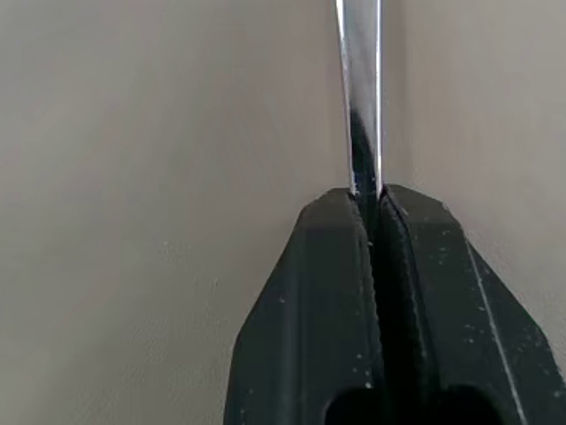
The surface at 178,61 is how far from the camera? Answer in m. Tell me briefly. Close to 0.106 meters.
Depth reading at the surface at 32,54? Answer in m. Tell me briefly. Its depth is about 0.109 meters.
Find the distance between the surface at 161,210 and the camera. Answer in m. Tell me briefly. Estimated at 0.101 meters.
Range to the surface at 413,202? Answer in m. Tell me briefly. Close to 0.088 meters.
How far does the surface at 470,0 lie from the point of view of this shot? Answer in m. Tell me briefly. Estimated at 0.100 meters.
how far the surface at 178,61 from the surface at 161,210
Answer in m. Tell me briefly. Best guess: 0.027 meters.
